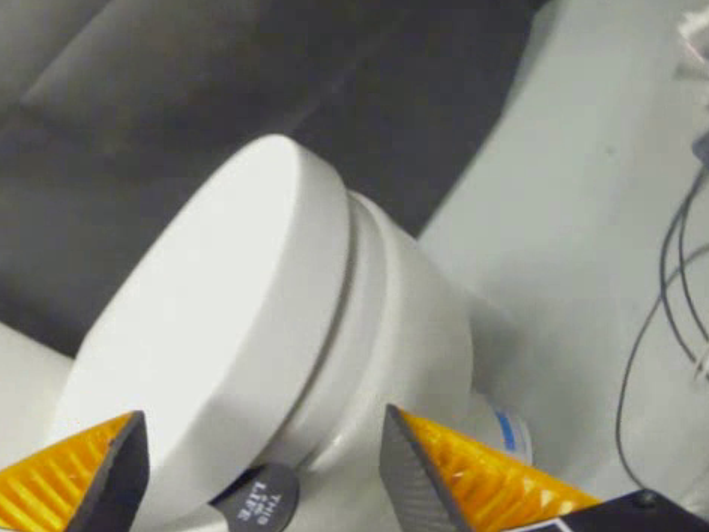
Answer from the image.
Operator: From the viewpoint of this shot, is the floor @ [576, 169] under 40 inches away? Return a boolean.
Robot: True
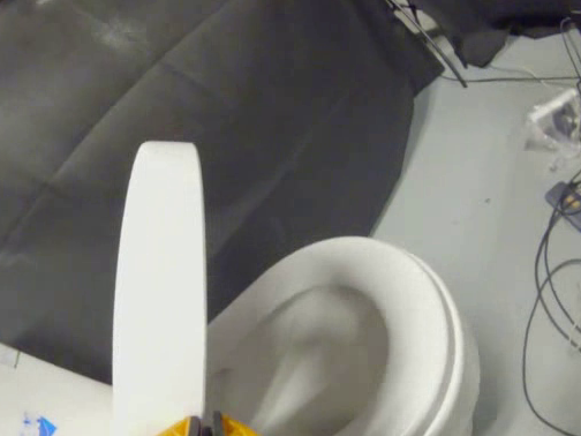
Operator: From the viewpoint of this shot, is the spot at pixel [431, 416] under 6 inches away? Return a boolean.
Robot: False
